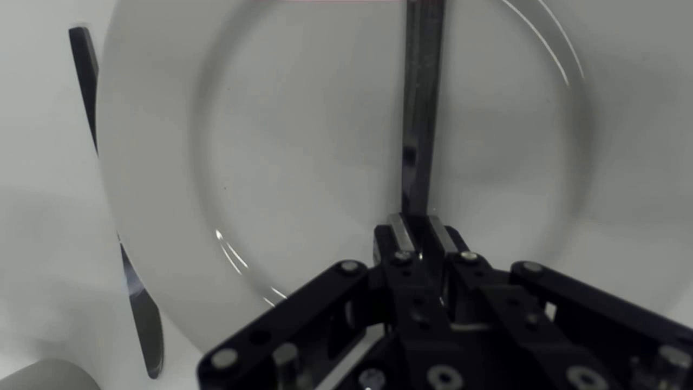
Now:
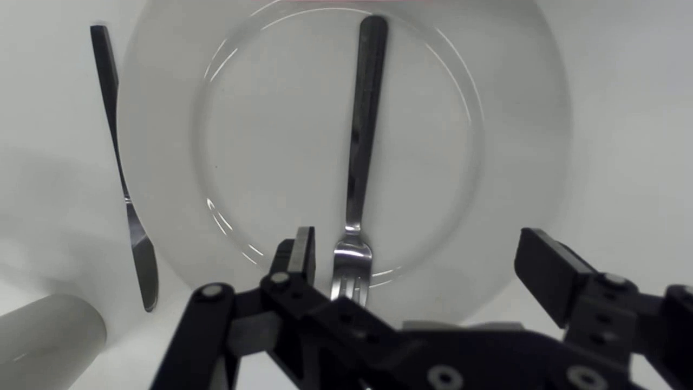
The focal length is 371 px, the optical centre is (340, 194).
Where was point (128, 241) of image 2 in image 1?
[125, 290]
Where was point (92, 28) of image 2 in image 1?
[71, 31]
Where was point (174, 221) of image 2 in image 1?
[174, 261]
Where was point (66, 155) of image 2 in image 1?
[49, 188]
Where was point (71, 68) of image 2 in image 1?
[49, 81]
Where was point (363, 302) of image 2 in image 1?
hidden
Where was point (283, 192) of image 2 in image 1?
[313, 215]
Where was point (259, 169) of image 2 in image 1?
[280, 186]
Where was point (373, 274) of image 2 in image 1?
hidden
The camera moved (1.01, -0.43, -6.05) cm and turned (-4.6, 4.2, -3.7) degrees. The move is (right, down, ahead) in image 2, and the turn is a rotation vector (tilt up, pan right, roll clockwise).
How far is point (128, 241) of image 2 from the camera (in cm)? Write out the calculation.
Same point in image 1: (125, 290)
Lens distortion: small
Corrected for the turn = (125, 290) rotated by (4.6, -4.2, 3.7) degrees = (86, 247)
Disparity in x = 86 - 128 = -42 px
Pixels from centre = 86 - 340 = -254 px
Depth = (focal length × move right - pixels from centre × move ahead) / disparity = (371 × 1.01 - (-254) × (-6.05)) / (-42) = (374.71 - 1536.7) / (-42) = -1161.99 / (-42) = 27.7 cm
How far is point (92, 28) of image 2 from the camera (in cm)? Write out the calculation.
Same point in image 1: (71, 31)
Lens distortion: small
Corrected for the turn = (71, 31) rotated by (4.6, -4.2, 3.7) degrees = (27, -37)
Disparity in x = 27 - 92 = -65 px
Pixels from centre = 27 - 340 = -313 px
Depth = (focal length × move right - pixels from centre × move ahead) / disparity = (371 × 1.01 - (-313) × (-6.05)) / (-65) = (374.71 - 1893.65) / (-65) = -1518.94 / (-65) = 23.4 cm
